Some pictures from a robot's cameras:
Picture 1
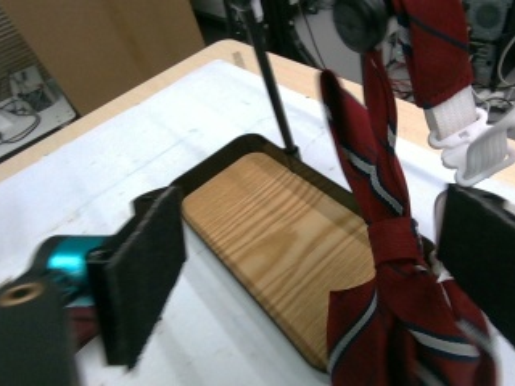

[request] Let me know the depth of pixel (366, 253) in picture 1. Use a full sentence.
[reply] In camera coordinates, pixel (366, 253) in picture 1 has a depth of 229 mm.
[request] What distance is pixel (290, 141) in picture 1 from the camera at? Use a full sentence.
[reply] Measured from the camera, pixel (290, 141) in picture 1 is 275 mm away.
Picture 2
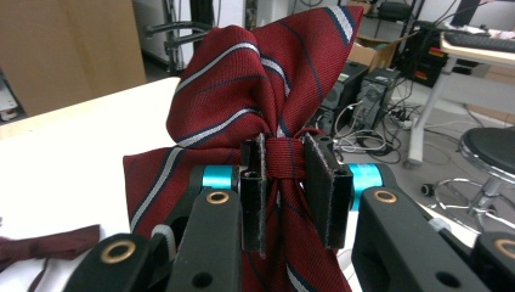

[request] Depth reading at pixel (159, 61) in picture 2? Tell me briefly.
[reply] The depth of pixel (159, 61) in picture 2 is 2167 mm.
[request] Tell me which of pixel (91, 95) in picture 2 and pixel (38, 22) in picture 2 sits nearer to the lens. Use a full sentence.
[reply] From the camera's viewpoint, the closer of pixel (91, 95) in picture 2 and pixel (38, 22) in picture 2 is pixel (38, 22) in picture 2.
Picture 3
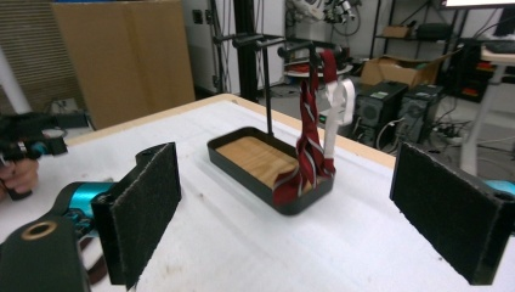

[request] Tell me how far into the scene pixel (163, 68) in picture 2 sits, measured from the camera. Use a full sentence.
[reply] The camera sees pixel (163, 68) in picture 2 at a depth of 2176 mm.
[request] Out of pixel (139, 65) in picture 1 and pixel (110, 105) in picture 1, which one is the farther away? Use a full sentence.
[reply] Between pixel (139, 65) in picture 1 and pixel (110, 105) in picture 1, the object deeper in the scene is pixel (139, 65) in picture 1.
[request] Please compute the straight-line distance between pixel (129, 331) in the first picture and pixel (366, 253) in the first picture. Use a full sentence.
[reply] The segment joining pixel (129, 331) in the first picture and pixel (366, 253) in the first picture has a length of 187 mm.
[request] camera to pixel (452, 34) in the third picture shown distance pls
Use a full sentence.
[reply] The camera sees pixel (452, 34) in the third picture shown at a depth of 2345 mm.
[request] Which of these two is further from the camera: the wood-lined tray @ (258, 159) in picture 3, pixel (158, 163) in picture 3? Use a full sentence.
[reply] Checking the wood-lined tray @ (258, 159) in picture 3 against pixel (158, 163) in picture 3, the farther from the camera turns out to be the wood-lined tray @ (258, 159) in picture 3.
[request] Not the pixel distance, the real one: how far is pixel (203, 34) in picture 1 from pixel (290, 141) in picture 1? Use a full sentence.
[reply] The estimated distance from pixel (290, 141) in picture 1 to pixel (203, 34) in picture 1 is 2091 mm.
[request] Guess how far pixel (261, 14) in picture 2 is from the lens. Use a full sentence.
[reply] The z-distance from the camera to pixel (261, 14) in picture 2 is 2921 mm.
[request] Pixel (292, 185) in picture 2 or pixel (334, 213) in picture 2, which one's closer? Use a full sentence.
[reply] Of pixel (334, 213) in picture 2 and pixel (292, 185) in picture 2, the one in front from the camera's view is pixel (334, 213) in picture 2.
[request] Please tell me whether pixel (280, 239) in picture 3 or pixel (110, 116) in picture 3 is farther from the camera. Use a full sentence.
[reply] From the camera's viewpoint, the farther of pixel (280, 239) in picture 3 and pixel (110, 116) in picture 3 is pixel (110, 116) in picture 3.
